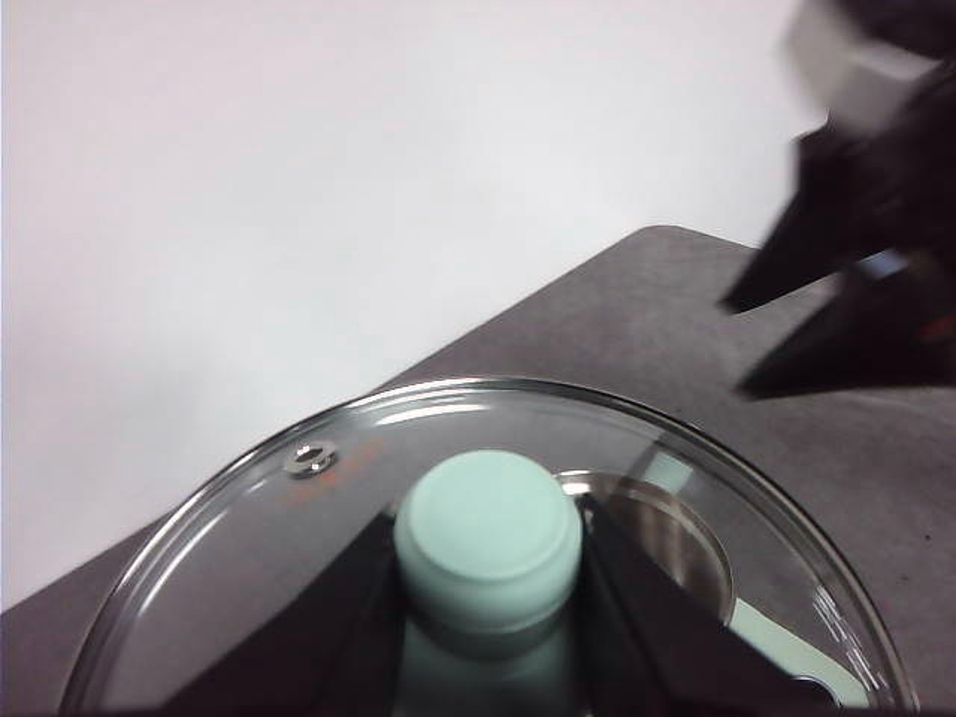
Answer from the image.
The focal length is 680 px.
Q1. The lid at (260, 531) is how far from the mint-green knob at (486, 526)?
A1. ~7.5 centimeters.

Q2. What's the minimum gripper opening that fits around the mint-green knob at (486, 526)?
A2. ~2.8 centimeters.

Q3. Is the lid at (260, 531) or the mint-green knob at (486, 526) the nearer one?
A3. The mint-green knob.

